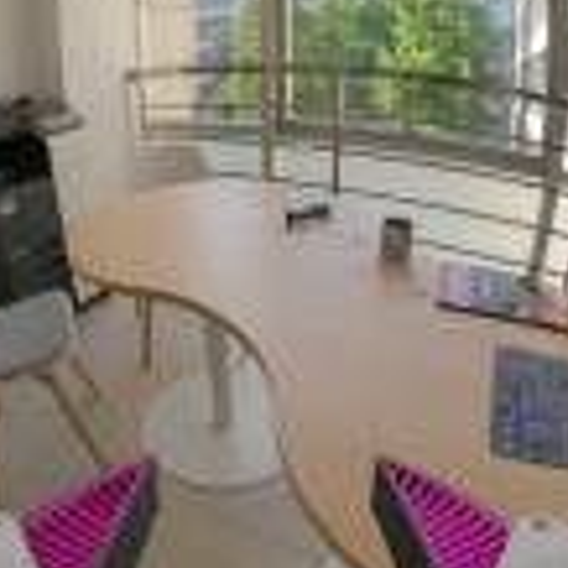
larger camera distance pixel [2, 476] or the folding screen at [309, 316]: Not in the image.
the light wooden table at [304, 330] depth from viewpoint (meters): 0.7
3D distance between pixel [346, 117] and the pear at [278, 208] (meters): No pear in view.
railing pixel: [383, 80]
